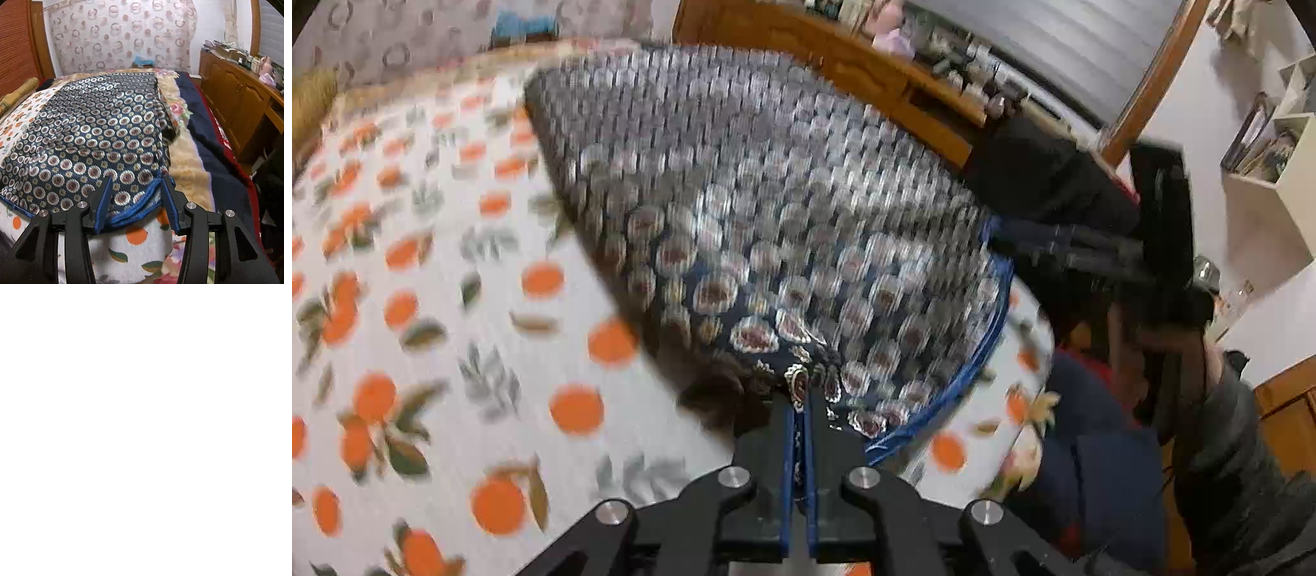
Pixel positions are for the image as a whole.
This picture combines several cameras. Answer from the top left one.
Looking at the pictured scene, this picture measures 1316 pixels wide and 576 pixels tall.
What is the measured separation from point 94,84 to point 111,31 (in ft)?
6.359

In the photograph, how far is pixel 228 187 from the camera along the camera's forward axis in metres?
0.386

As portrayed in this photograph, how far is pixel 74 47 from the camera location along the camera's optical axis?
1.586m

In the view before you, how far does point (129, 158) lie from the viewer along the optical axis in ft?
0.493

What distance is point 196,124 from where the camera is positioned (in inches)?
25.18

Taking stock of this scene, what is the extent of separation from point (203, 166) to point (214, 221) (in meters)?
0.451

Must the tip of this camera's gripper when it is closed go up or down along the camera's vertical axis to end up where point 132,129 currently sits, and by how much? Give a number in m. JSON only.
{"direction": "up", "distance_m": 0.056}

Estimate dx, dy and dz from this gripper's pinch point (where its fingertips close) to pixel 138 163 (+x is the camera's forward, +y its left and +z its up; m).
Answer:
(0.016, -0.001, 0.016)

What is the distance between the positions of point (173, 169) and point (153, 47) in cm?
194.7

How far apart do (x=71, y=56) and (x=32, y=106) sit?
2.065 m

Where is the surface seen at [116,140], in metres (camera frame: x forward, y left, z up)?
(0.171, 0.033, 0.002)

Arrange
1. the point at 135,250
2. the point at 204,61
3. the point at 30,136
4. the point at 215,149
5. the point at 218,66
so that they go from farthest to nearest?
1. the point at 204,61
2. the point at 218,66
3. the point at 215,149
4. the point at 30,136
5. the point at 135,250

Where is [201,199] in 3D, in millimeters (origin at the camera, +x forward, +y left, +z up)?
(370, -193, -182)

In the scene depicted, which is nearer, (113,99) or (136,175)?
(136,175)

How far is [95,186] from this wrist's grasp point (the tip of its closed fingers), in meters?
0.046

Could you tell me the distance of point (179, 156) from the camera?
1.681 feet

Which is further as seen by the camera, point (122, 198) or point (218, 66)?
point (218, 66)

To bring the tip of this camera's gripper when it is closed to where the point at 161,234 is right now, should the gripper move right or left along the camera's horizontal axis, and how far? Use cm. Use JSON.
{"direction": "right", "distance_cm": 2.4}

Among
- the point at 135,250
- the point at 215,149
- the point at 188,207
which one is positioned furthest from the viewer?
the point at 215,149

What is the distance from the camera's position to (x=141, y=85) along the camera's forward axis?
0.262m

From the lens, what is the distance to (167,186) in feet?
0.333

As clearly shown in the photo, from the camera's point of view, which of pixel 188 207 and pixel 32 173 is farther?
pixel 32 173

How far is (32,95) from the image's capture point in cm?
41.4

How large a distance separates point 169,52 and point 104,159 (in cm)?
212.7

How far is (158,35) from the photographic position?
151.6 centimetres

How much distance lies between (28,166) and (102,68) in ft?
7.251

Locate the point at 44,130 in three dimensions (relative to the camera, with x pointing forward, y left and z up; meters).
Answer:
(0.202, 0.181, 0.023)
